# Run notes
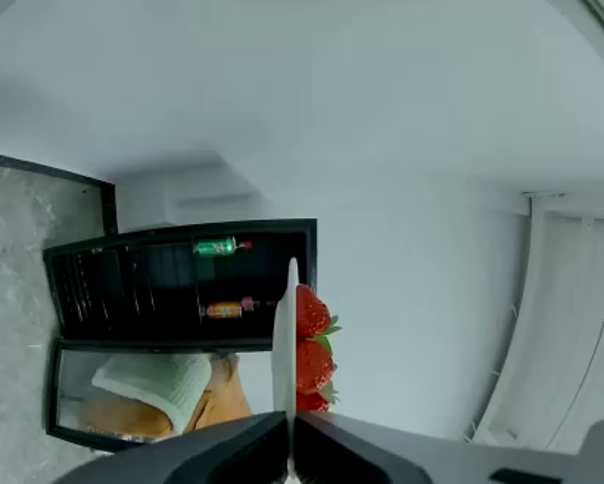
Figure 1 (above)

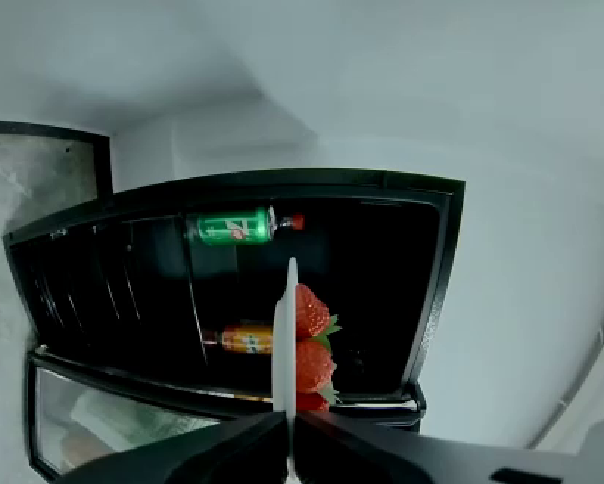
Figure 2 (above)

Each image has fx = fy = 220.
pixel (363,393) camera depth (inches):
12.8
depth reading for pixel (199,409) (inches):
11.5
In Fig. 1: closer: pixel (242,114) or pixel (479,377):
pixel (242,114)
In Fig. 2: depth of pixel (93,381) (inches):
12.2
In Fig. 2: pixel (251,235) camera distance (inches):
13.3
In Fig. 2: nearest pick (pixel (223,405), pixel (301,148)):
pixel (223,405)
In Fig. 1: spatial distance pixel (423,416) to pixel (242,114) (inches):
80.7
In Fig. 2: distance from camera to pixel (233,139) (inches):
26.4
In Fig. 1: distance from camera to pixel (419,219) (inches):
46.8
